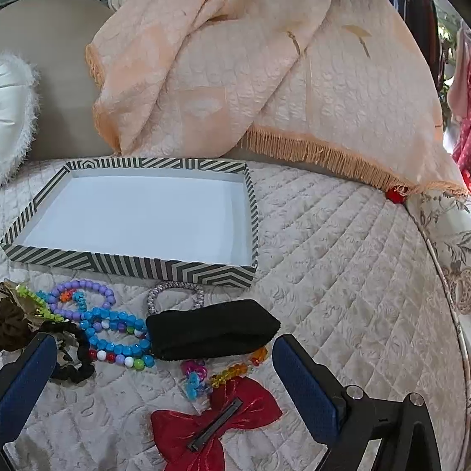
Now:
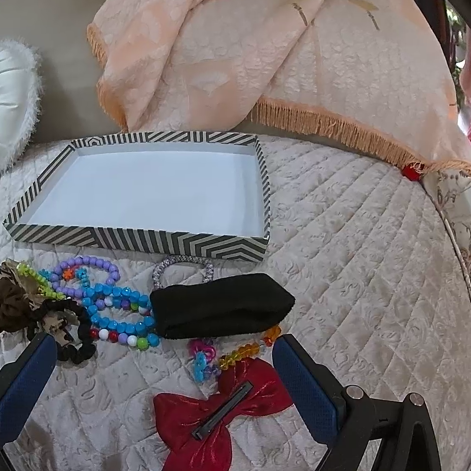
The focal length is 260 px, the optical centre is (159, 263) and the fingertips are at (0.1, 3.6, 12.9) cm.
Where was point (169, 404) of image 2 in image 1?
[164, 420]
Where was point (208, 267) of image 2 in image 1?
[199, 292]
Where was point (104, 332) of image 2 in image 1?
[102, 353]
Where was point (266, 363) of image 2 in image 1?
[254, 381]
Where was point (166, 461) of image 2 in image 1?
out of view
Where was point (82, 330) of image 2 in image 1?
[81, 352]
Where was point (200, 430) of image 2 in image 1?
[195, 442]
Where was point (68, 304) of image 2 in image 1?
[67, 327]
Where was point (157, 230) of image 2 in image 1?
[152, 258]
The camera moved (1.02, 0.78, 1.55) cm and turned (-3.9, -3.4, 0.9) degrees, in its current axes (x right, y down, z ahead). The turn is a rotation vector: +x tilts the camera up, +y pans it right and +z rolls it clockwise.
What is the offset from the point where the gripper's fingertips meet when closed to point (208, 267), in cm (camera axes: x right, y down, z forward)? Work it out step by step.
Same point in image 1: (199, 292)
Lens distortion: small
Corrected for the turn = (199, 292) rotated by (3.9, 3.4, -0.9) degrees = (215, 274)
Disparity in x = 215 − 208 = 7 px, too small to triangulate
Depth by eye ≈ 25.8 cm
Right of the camera = (x − centre x) × depth ÷ focal length = (208 − 159) × 25.8 ÷ 260 = 4.9 cm
Down from the camera = (y − centre y) × depth ÷ focal length = (267 − 263) × 25.8 ÷ 260 = 0.4 cm
From the fingertips = (right, down, depth) − fingertips = (4.9, 0.4, 25.8) − (0.1, 3.6, 12.9) = (4.8, -3.2, 12.9) cm
Between the fingers? no
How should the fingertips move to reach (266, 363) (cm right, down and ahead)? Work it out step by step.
Same point in image 1: (254, 381)
Lens distortion: too large to triangulate
Depth by eye ≈ 17.4 cm
Right of the camera ≈ 8.1 cm
Down from the camera ≈ 7.6 cm
From the fingertips = (right, down, depth) − fingertips = (8.1, 7.6, 17.4) − (0.1, 3.6, 12.9) = (8.0, 4.0, 4.5) cm
Between the fingers? no
